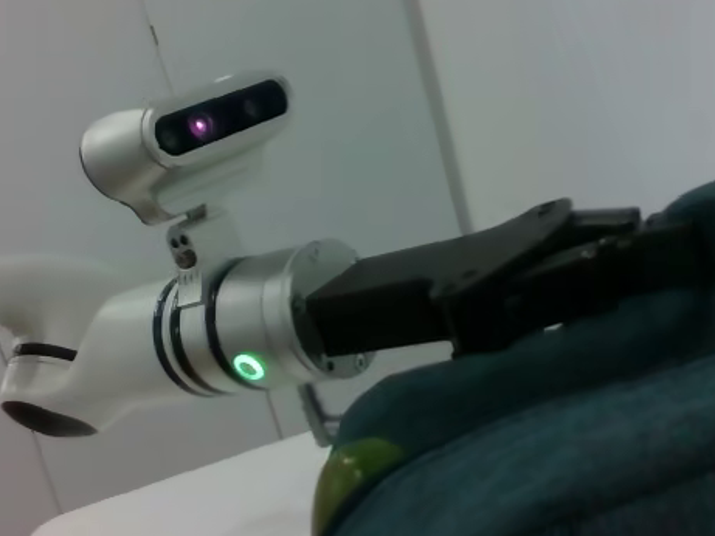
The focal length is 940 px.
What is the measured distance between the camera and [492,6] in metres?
1.04

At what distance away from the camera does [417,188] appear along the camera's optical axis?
54.14 inches

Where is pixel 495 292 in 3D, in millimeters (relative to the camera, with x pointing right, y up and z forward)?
(47, -8, 321)

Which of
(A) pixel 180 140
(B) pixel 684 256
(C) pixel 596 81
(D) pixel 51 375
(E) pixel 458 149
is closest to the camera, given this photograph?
(B) pixel 684 256

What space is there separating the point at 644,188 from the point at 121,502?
1.663ft

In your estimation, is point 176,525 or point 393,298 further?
point 176,525

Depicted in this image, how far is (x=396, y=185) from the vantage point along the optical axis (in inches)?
54.00

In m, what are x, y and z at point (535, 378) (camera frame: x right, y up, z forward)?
(0.057, -0.035, 0.298)

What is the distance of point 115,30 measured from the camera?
4.229 feet

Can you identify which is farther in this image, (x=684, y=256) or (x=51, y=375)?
(x=51, y=375)

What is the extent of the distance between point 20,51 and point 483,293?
1.13 metres

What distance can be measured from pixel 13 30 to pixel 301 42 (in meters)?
0.39

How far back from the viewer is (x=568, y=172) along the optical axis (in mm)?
961

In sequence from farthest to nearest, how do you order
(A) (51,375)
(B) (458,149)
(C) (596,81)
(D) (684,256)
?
(B) (458,149) → (C) (596,81) → (A) (51,375) → (D) (684,256)

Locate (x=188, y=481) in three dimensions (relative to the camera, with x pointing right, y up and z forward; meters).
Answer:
(-0.129, -0.163, 0.717)

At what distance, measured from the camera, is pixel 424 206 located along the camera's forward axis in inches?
54.45

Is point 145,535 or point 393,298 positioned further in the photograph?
point 145,535

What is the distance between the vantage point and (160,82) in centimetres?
131.1

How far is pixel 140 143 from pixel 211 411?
42.84 inches

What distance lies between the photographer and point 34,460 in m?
1.46

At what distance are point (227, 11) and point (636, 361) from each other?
3.593 feet

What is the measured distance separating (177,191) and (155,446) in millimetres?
1103

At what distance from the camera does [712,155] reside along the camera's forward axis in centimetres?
71.3
